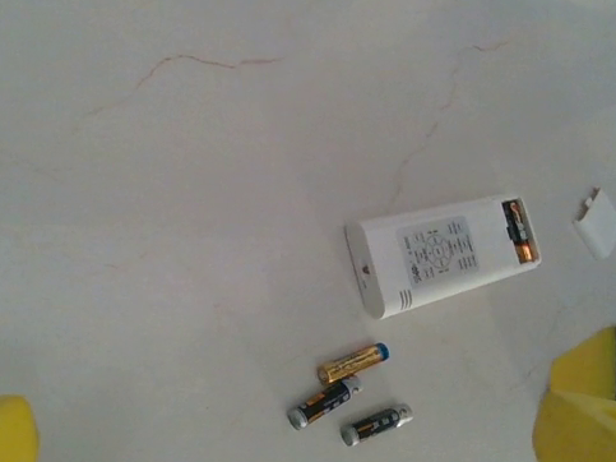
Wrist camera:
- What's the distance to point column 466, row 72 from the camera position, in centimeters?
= 38.4
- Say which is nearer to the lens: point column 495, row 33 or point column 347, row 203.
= point column 347, row 203
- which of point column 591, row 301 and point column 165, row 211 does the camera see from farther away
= point column 591, row 301
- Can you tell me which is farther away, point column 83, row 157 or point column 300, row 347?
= point column 300, row 347
